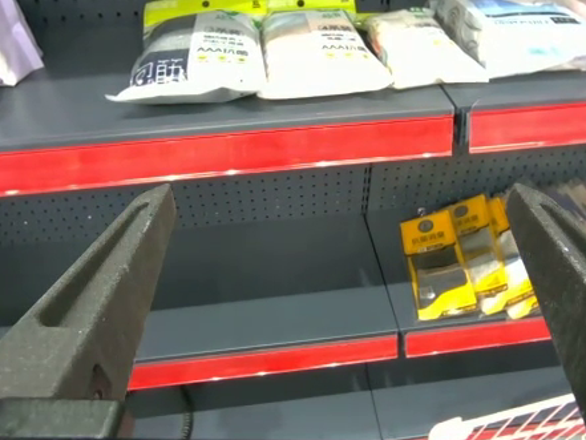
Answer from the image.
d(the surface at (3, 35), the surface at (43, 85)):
62 mm.
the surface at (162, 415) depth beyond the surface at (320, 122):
605 mm.
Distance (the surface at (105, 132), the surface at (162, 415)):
812 mm.
